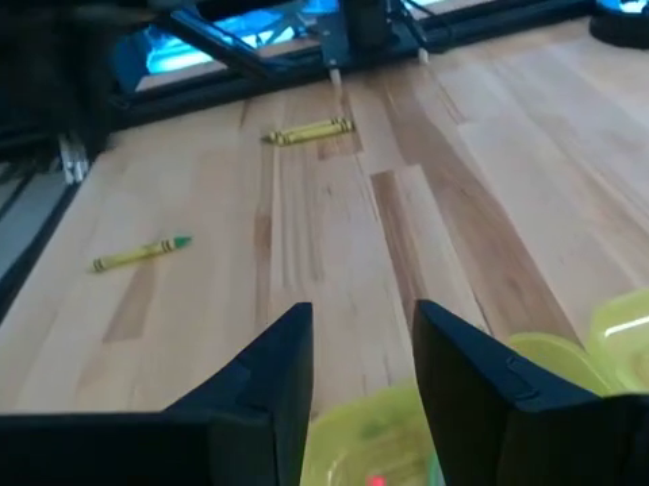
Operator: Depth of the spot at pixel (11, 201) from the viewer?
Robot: I'd say 2.281 m.
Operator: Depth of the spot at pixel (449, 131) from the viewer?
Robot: I'd say 0.406 m.
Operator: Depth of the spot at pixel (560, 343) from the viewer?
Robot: I'd say 0.202 m.
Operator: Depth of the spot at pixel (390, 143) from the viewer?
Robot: I'd say 0.412 m.
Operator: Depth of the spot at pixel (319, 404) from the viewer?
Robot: I'd say 0.240 m.
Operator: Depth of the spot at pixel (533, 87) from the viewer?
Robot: I'd say 0.430 m.
